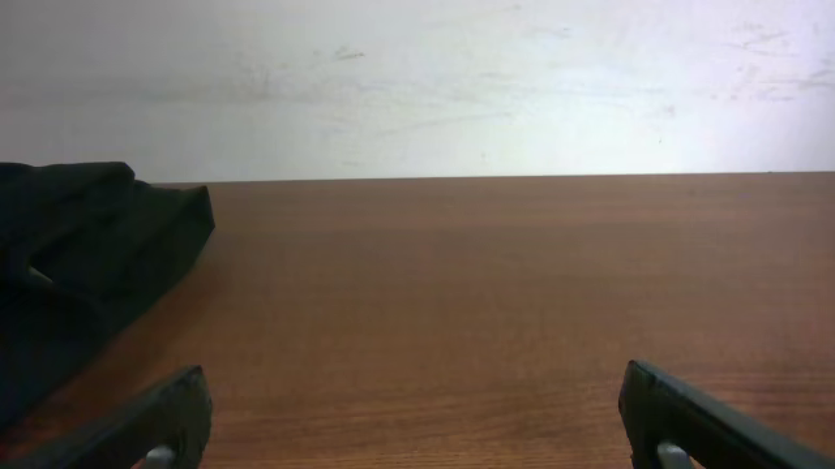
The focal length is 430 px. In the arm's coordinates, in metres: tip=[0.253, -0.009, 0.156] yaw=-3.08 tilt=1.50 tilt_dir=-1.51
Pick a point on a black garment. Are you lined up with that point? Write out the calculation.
Black garment: pixel (106, 235)
Where the gripper would land, going straight down: below the image
Gap right in the image ≈ -0.238 m
Gap up in the image ≈ 0.214 m
Image right, in the arm's axes = (cos(yaw), sin(yaw)) = (cos(-3.08), sin(-3.08)) = (-0.998, -0.062)
Image up, in the arm's axes = (-sin(yaw), cos(yaw)) = (0.062, -0.998)
Move = gap right × image right + gap up × image up = -0.238 × (-0.998, -0.062) + 0.214 × (0.062, -0.998) = (0.251, -0.199) m
Target = tip + move = (0.253, -0.009) + (0.251, -0.199) = (0.504, -0.208) m
Length of the move = √(0.251² + (-0.199)²) = 0.320 m
Lined up (within 0.02 m)? 0.320 ≥ 0.02, so no
